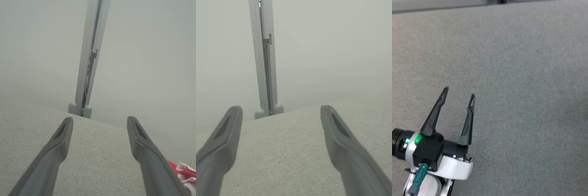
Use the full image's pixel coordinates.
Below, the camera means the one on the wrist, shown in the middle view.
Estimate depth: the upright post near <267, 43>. Somewhere near 0.654 m.
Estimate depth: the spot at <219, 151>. Somewhere near 0.071 m.
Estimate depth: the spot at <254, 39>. Somewhere near 0.625 m.
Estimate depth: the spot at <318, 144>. Somewhere near 0.302 m.
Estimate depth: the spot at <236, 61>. Somewhere near 0.624 m.
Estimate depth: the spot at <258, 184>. Somewhere near 0.234 m.
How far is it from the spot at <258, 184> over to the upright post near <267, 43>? They're about 0.511 m apart.
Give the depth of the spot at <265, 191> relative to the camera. It's roughly 0.223 m from the lens.
